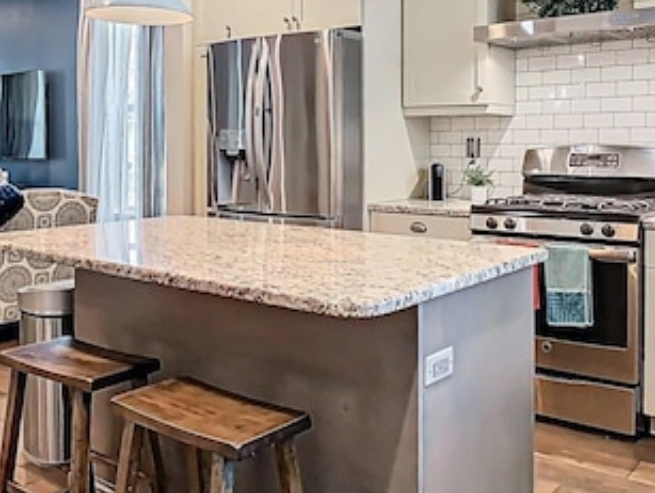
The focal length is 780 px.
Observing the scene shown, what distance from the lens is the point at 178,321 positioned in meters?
2.40

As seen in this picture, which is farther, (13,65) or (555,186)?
(13,65)

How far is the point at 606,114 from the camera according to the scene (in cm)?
374

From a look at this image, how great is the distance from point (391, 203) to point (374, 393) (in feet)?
6.80

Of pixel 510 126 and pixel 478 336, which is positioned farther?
pixel 510 126

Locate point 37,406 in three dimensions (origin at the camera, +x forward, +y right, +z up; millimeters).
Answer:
(3122, -1110, -602)

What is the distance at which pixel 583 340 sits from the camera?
3.30 meters

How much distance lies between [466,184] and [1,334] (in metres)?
3.13

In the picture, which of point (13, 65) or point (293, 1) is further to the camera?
point (13, 65)

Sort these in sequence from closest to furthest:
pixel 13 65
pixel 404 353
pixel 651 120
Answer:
pixel 404 353 < pixel 651 120 < pixel 13 65

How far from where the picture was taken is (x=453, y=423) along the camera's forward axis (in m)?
1.98

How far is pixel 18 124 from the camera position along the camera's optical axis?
23.5 ft

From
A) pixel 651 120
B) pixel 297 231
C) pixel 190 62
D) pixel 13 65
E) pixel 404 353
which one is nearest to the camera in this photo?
pixel 404 353

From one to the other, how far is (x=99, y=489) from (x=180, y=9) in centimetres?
175

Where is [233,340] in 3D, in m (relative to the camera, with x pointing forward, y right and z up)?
(2.24, -0.26, -0.26)

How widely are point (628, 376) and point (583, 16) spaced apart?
1.56 metres

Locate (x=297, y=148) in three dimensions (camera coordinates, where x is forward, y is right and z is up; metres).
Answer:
(3.92, -0.15, 0.50)

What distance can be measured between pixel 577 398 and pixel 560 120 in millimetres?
1390

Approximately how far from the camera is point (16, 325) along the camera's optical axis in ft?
17.2

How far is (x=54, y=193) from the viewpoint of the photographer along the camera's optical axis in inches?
189

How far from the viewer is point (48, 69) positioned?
275 inches

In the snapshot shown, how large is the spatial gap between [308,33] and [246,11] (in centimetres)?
57

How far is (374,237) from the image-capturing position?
2.54 m
